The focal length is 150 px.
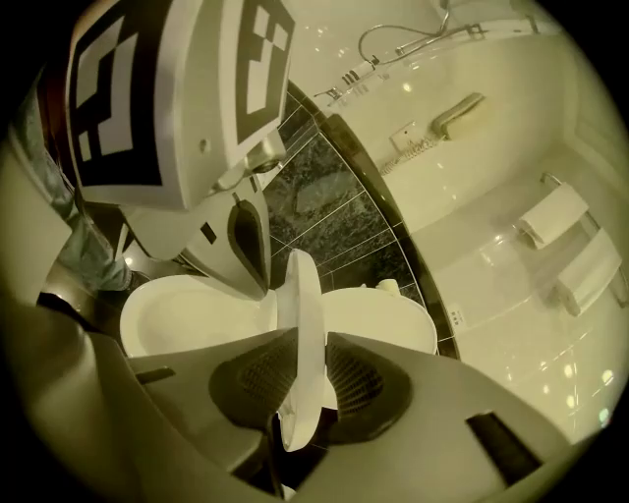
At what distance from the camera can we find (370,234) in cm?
62.4

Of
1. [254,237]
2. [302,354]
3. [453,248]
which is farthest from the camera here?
[453,248]

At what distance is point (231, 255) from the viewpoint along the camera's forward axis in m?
0.09

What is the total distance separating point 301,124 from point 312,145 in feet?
2.51

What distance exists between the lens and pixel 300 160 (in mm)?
374

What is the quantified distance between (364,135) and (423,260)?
512 millimetres

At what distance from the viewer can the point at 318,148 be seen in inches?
13.76

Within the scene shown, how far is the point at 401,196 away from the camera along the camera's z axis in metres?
0.47

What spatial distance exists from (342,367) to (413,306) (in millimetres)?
368

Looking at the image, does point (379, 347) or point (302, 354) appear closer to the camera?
point (379, 347)

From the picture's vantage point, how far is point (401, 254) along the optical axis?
0.62 metres

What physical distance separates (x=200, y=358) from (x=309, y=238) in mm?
601

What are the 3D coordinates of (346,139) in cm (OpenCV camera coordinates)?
(8.2, -31.1, 32.7)

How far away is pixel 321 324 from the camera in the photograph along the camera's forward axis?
0.10m

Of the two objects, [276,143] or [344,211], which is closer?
[276,143]

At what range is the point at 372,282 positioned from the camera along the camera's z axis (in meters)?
0.66

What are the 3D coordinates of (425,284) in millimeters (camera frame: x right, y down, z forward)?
(427, 107, 495)

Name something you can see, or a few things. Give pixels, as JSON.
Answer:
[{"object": "bowl", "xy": [186, 314]}]
